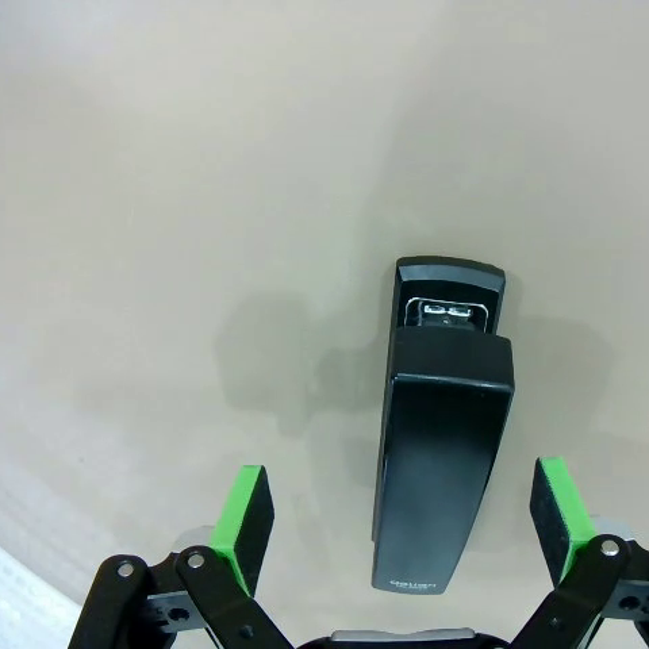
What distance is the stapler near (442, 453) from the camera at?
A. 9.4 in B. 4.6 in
B
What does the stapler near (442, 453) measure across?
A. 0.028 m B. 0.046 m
A
